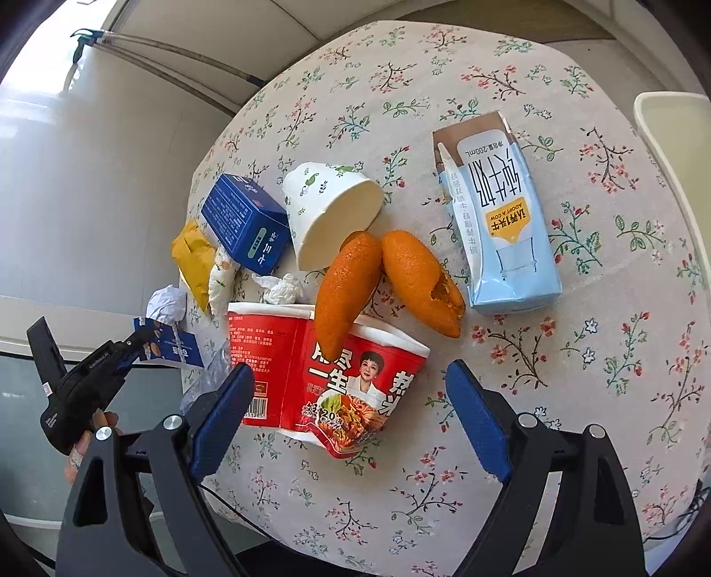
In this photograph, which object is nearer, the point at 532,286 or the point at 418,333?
the point at 532,286

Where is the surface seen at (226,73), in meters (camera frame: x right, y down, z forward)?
(-0.423, -0.758, 0.637)

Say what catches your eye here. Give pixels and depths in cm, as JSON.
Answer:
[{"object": "red instant-noodle cup", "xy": [320, 373], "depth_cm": 18.3}, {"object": "milk carton", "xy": [498, 213], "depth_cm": 13.2}, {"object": "wrapper", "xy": [173, 349], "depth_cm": 28.8}, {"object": "paper cup", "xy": [329, 213], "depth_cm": 18.3}]

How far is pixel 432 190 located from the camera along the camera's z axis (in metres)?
0.182

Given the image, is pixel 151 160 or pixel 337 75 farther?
pixel 151 160

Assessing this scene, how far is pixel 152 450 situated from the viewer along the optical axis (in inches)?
2.12

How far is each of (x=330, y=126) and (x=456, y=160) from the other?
15.6 cm

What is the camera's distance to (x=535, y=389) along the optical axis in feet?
0.426

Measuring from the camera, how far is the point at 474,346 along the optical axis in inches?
6.14

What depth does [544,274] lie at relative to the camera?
107 mm

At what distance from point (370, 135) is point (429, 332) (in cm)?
17.8

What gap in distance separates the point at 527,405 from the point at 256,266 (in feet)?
0.811

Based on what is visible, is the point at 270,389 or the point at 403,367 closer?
the point at 403,367

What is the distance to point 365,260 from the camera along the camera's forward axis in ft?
0.554

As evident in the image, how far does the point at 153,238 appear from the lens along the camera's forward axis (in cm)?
50.1

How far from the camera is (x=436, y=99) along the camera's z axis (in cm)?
18.6

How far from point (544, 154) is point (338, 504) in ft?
1.066

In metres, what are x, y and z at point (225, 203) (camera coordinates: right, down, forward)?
(-0.133, -0.096, 0.259)
